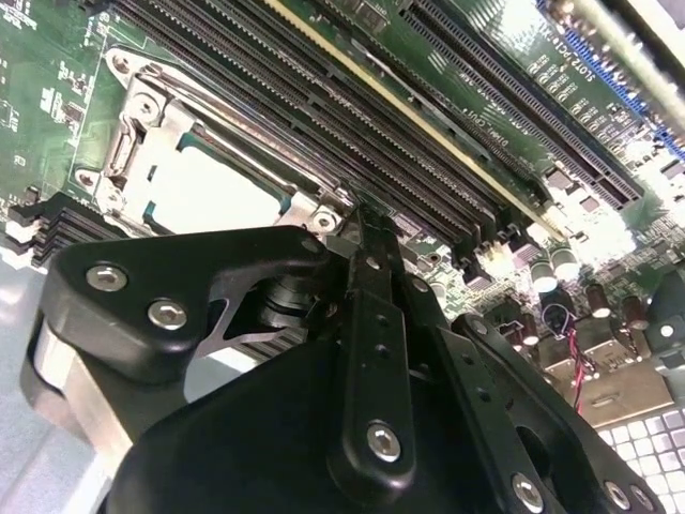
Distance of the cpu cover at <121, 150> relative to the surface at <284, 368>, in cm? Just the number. 11.2
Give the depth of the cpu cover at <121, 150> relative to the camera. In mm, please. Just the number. 146
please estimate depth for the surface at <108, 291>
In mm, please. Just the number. 68
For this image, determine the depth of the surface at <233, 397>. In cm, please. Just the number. 6.6
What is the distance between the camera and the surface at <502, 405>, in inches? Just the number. 3.2
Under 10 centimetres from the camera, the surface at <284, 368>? Yes
